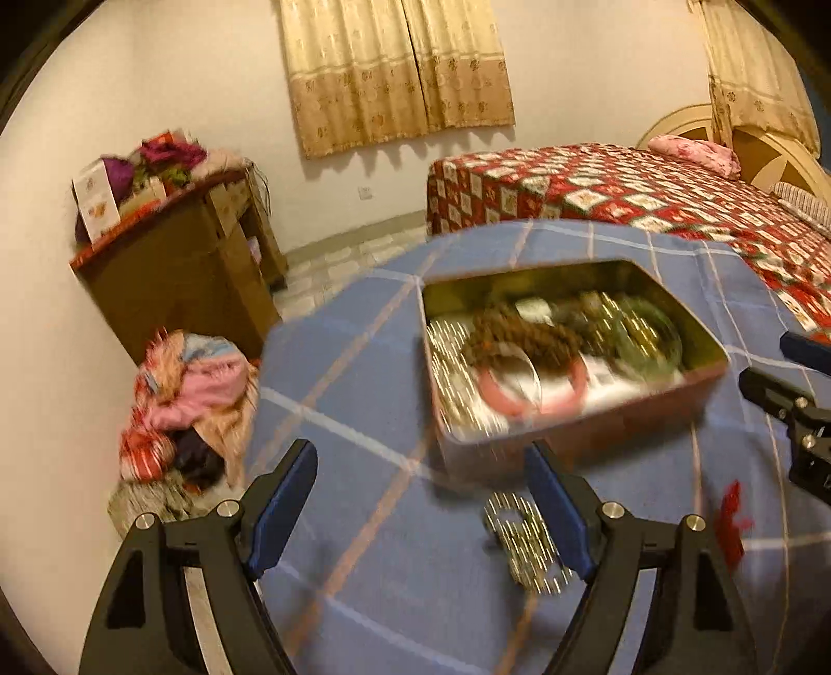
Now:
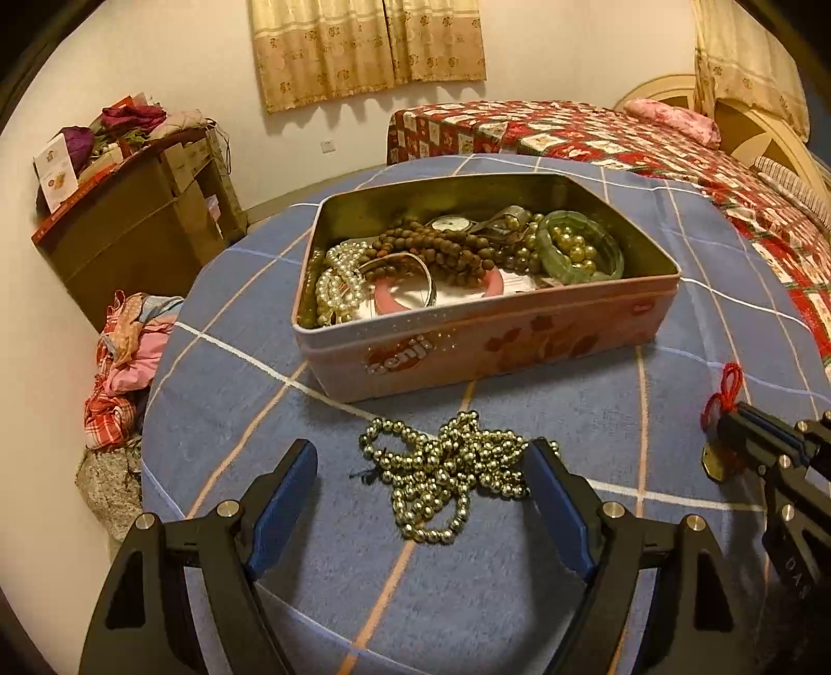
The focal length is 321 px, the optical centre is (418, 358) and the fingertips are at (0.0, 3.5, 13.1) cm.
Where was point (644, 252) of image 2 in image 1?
[698, 338]
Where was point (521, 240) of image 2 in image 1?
[599, 328]
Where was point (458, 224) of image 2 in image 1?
[539, 307]
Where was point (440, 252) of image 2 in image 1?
[535, 343]
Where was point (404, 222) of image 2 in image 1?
[492, 305]
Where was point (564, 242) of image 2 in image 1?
[635, 331]
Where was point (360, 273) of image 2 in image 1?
[464, 361]
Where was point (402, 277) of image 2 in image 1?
[503, 367]
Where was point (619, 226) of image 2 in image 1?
[677, 311]
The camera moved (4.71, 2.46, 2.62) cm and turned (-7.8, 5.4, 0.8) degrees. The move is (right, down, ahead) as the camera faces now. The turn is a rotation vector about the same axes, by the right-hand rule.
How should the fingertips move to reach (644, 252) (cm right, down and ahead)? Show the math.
Same point in image 1: (698, 338)
Lens distortion: too large to triangulate
Estimated depth ≈ 15.4 cm
Right of the camera ≈ 14.0 cm
Down from the camera ≈ -6.5 cm
From the fingertips = (right, down, depth) − fingertips = (14.0, -6.5, 15.4) − (0.0, 3.5, 13.1) = (14.0, -10.0, 2.3) cm
Would closing now pinch that exact spot? no
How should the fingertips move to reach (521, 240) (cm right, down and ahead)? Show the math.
Same point in image 1: (599, 328)
Lens distortion: too large to triangulate
Estimated depth ≈ 19.9 cm
Right of the camera ≈ 6.9 cm
Down from the camera ≈ -8.0 cm
From the fingertips = (right, down, depth) − fingertips = (6.9, -8.0, 19.9) − (0.0, 3.5, 13.1) = (6.9, -11.5, 6.8) cm
Would closing now pinch that exact spot? no
